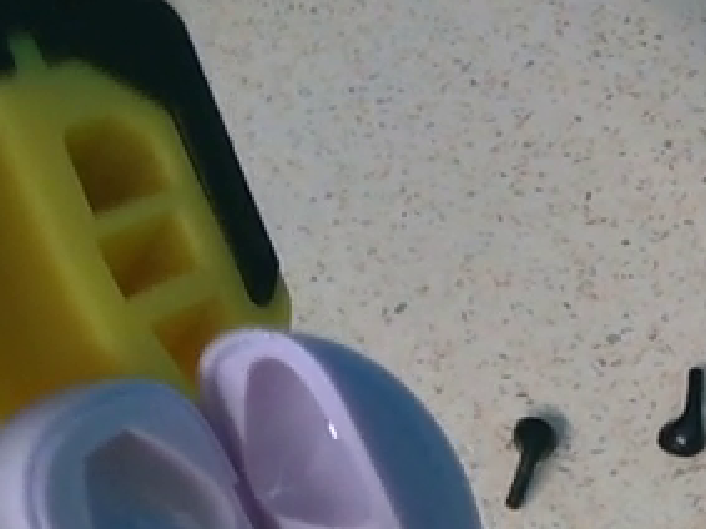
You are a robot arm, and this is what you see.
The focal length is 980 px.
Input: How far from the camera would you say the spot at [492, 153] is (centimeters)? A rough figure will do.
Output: 40cm
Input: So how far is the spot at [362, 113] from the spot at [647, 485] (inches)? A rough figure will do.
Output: 8in
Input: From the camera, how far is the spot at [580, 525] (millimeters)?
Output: 332mm
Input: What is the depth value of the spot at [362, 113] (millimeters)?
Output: 434mm
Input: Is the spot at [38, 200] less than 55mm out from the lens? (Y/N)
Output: N
